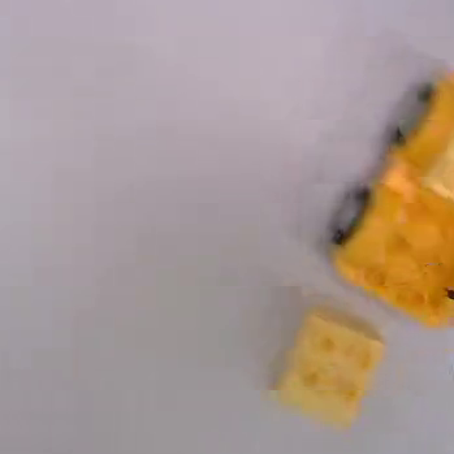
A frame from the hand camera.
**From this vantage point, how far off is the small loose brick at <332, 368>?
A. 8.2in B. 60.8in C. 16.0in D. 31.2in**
A. 8.2in

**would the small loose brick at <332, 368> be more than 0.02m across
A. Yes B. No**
A. Yes

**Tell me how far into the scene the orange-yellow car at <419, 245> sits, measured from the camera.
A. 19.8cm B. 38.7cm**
A. 19.8cm

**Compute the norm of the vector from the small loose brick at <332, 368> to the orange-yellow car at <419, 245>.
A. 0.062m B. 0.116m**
A. 0.062m

